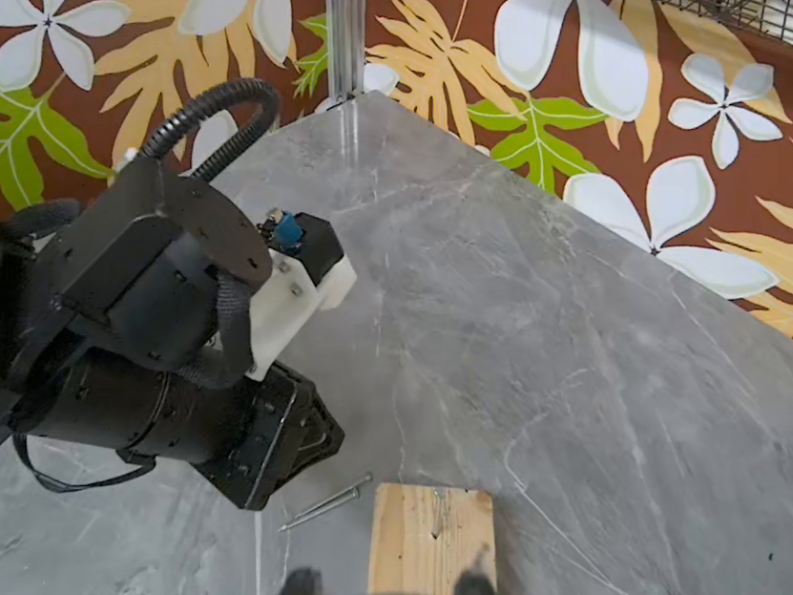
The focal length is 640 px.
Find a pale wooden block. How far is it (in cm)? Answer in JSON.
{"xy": [430, 522], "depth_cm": 41.5}
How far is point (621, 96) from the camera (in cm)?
64.2
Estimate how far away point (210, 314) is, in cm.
26.9
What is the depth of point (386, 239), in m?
0.67
